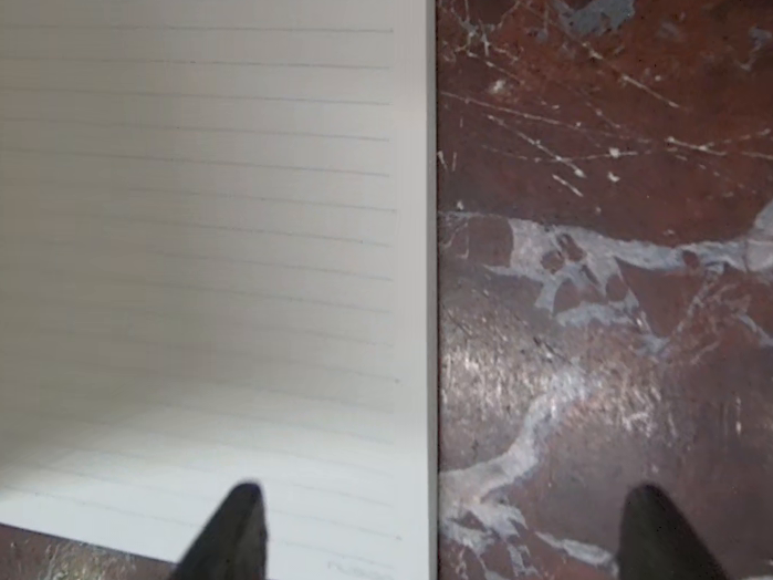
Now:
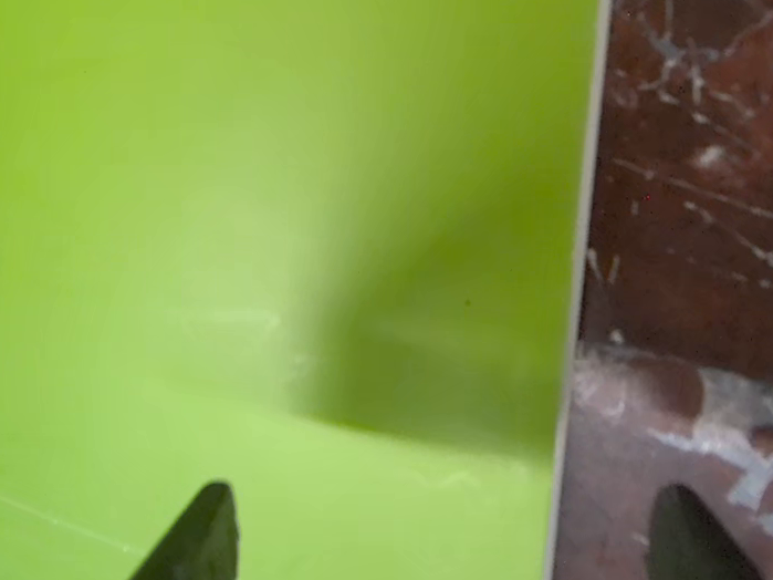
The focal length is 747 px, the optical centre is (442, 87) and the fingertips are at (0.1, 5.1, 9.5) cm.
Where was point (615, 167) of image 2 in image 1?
[448, 98]
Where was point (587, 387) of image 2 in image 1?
[447, 242]
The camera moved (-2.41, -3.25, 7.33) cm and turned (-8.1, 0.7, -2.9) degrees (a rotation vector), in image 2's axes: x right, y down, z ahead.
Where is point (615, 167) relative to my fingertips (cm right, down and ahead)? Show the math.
Match in image 1: (448, 98)
Lens distortion: small
Corrected for the turn = (448, 98) rotated by (8.1, -0.7, 2.9) degrees = (441, -8)
Parallax in y = -8 − 167 = -175 px
Pixels from centre = -8 − 87 = -95 px
Depth = (focal length × move down − pixels from centre × move ahead) / parallax = (747 × (-3.25) − (-95) × 7.33) / (-175) = (-2427.75 − (-696.35)) / (-175) = -1731.4 / (-175) = 9.9 cm
Right of the camera = (x − centre x) × depth / focal length = (615 − 442) × 9.9 / 747 = 2.3 cm
Down from the camera = (y − centre y) × depth / focal length = (167 − 87) × 9.9 / 747 = 1.1 cm
From the fingertips = (right, down, depth) − fingertips = (2.3, 1.1, 9.9) − (0.1, 5.1, 9.5) = (2.2, -4.0, 0.4) cm
Would closing now pinch that exact spot? no
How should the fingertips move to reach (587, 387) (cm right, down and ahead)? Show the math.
Match in image 1: (447, 242)
Lens distortion: small
Corrected for the turn = (447, 242) rotated by (8.1, -0.7, 2.9) degrees = (433, 134)
Parallax in y = 134 − 387 = -253 px
Pixels from centre = 134 − 87 = 47 px
Depth = (focal length × move down − pixels from centre × move ahead) / parallax = (747 × (-3.25) − 47 × 7.33) / (-253) = (-2427.75 − 344.51) / (-253) = -2772.26 / (-253) = 11.0 cm
Right of the camera ≈ 2.1 cm
Down from the camera ≈ 4.1 cm
From the fingertips = (right, down, depth) − fingertips = (2.1, 4.1, 11.0) − (0.1, 5.1, 9.5) = (2.0, -1.0, 1.5) cm
Would closing now pinch that exact spot? no
